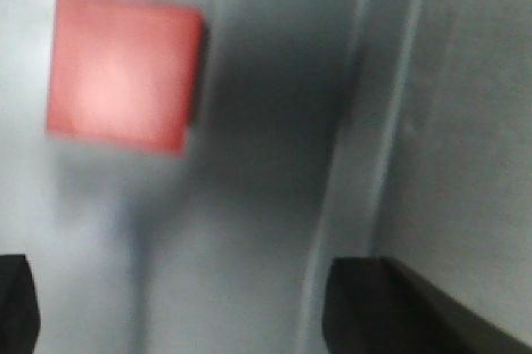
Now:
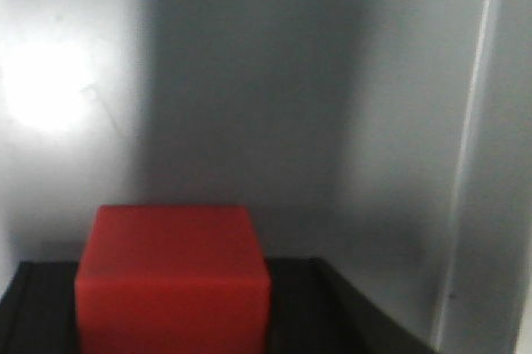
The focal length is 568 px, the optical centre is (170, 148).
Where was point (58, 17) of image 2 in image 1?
out of view
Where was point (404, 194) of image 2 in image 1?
[306, 25]
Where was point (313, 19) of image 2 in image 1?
out of view
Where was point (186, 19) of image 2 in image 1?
out of view
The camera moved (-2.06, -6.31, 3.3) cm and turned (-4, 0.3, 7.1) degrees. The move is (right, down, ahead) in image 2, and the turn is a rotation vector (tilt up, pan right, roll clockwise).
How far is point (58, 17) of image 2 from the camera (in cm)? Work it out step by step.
In image 1: out of view, so can't triangulate
Depth: about 12.2 cm
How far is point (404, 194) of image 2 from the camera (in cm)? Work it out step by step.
In image 1: (306, 25)
Lens distortion: small
With the camera's turn undone = (306, 25) rotated by (4, -0.3, -7.1) degrees = (286, -33)
Disparity in y = -33 - 194 = -227 px
Pixels from centre = -33 - 148 = -181 px
Depth = (focal length * move down - pixels from centre * move ahead) / disparity = (568 * (-6.31) - (-181) * 3.3) / (-227) = (-3584.08 - (-597.3)) / (-227) = -2986.78 / (-227) = 13.2 cm
